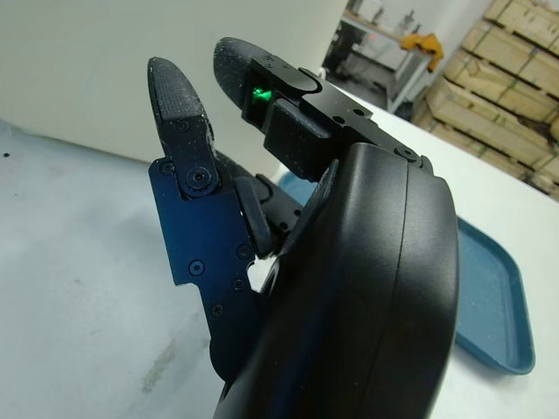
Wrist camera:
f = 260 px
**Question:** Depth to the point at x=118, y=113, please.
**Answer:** about 20.2 cm

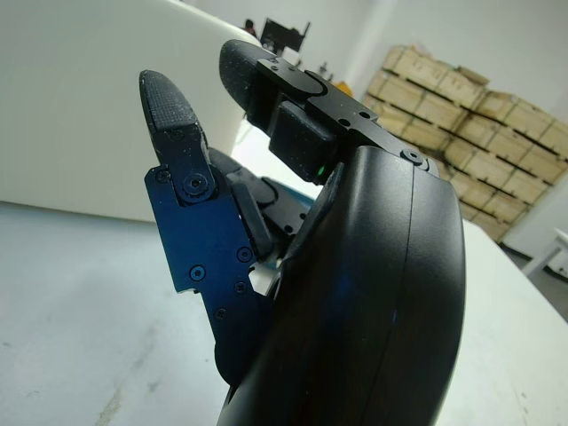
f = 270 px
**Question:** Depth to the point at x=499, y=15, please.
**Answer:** about 247.3 cm

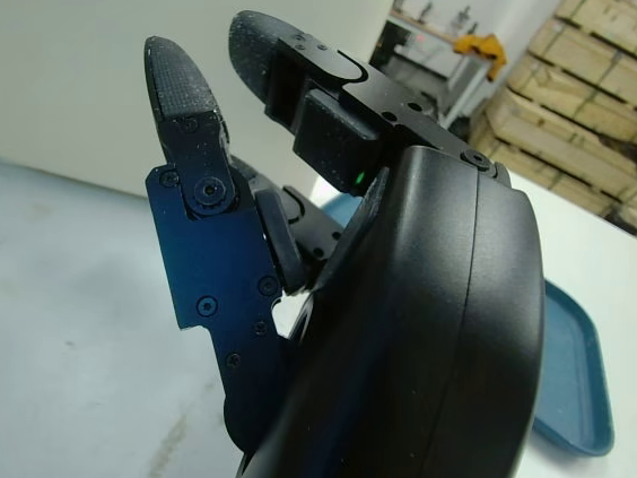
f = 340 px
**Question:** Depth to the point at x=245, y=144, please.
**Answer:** about 21.3 cm

